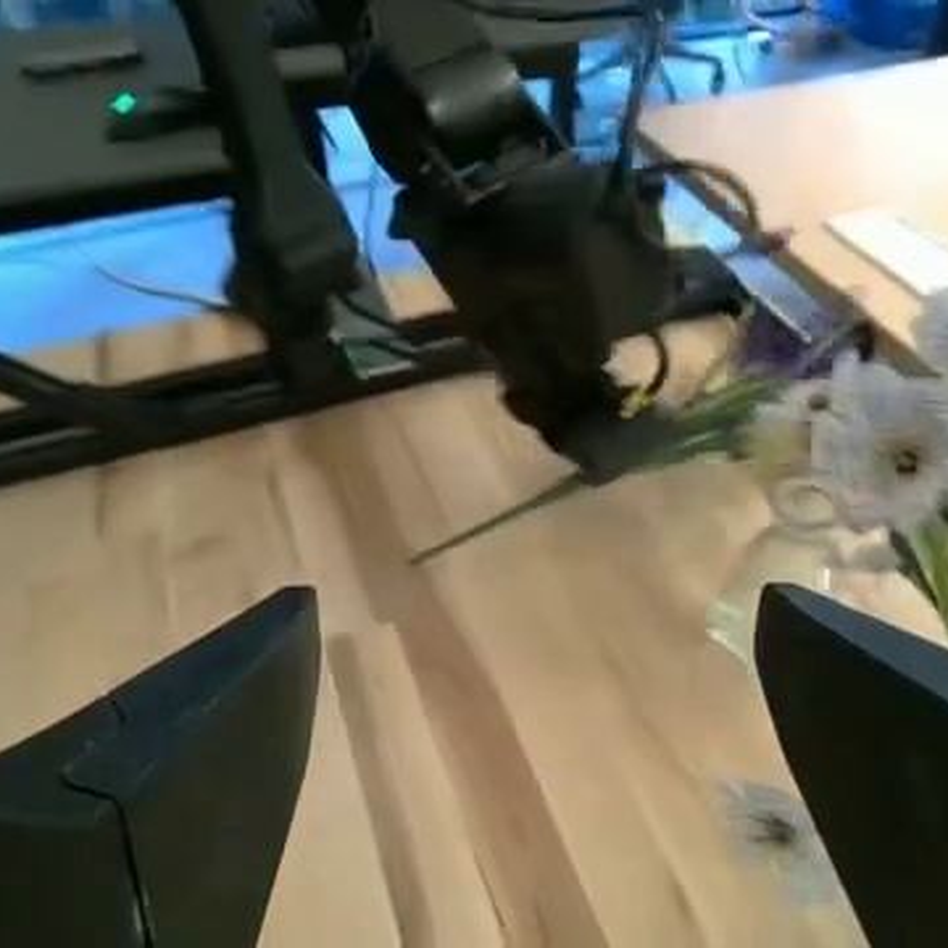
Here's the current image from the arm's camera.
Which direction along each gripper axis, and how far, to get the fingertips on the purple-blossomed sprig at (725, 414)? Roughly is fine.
In the end effector's own frame, reaching the purple-blossomed sprig at (725, 414) takes a move of 13 cm to the right, 7 cm down and 35 cm forward.

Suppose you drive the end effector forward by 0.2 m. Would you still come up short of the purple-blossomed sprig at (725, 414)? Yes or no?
Yes

